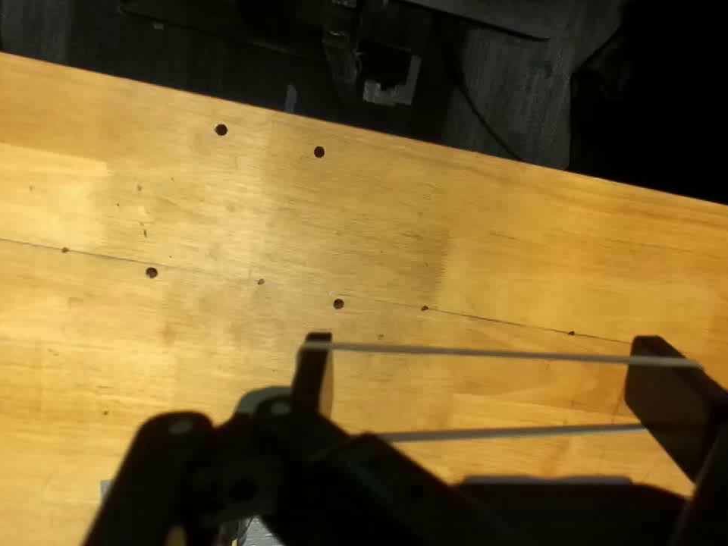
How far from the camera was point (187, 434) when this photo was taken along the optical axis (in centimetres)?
10.6

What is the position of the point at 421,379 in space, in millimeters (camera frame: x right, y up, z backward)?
(53, -99, -513)

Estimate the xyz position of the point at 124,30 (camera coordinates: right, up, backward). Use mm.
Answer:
(-498, 506, -1176)

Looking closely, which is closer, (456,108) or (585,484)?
(585,484)

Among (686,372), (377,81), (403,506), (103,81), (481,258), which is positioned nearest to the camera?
(403,506)

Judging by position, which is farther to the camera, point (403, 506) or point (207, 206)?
point (207, 206)

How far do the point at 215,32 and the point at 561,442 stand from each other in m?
1.065

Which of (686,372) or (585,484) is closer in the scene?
(585,484)

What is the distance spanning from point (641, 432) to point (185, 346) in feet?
1.469

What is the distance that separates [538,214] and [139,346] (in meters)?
0.365

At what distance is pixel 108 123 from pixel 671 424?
0.441m

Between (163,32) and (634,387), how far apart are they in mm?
1261

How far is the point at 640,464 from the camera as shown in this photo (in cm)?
55.8

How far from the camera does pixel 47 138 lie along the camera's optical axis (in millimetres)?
441

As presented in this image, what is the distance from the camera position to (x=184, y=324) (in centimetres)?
48.2

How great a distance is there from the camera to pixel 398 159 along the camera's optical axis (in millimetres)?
467

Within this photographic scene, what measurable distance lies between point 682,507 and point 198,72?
4.198 feet

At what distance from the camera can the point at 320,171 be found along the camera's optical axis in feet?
1.521

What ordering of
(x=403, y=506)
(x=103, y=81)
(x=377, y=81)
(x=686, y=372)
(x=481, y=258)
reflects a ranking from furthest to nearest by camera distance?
(x=377, y=81) > (x=481, y=258) > (x=103, y=81) > (x=686, y=372) > (x=403, y=506)

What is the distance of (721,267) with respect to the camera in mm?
514

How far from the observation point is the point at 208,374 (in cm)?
49.3

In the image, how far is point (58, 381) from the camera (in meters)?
0.482

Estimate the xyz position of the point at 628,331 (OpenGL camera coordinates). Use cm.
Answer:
(25.0, -5.6, -52.1)
